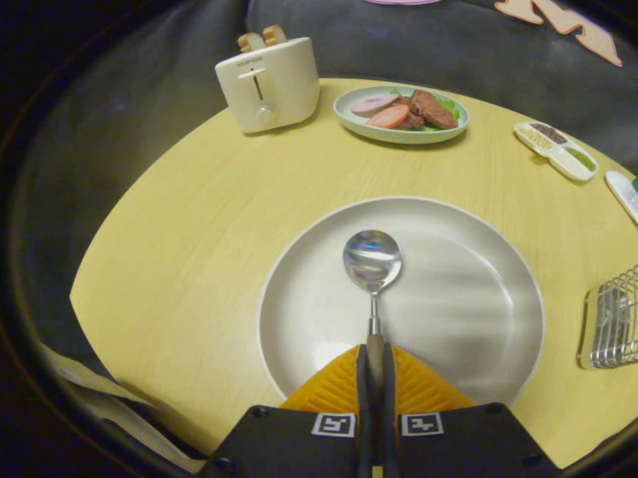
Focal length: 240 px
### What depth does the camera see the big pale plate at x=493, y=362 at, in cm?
It's 12.2 centimetres away.

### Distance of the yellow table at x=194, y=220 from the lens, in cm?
The camera is 28.3 centimetres from the yellow table at x=194, y=220.

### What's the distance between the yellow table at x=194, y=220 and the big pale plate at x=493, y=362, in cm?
Looks like 35.0 centimetres.

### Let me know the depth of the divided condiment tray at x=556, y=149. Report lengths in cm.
It's 23.3 centimetres away.

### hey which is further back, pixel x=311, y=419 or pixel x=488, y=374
pixel x=488, y=374

